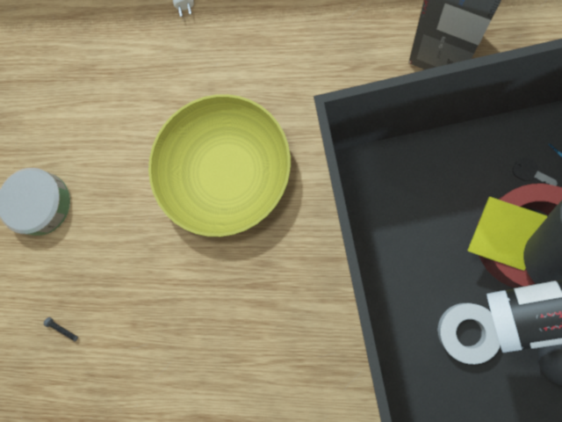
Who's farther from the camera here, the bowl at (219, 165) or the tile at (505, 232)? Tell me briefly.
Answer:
It's the bowl.
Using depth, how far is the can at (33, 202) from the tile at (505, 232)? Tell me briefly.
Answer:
Looks like 0.556 m.
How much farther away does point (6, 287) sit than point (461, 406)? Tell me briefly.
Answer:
About 0.100 m further away.
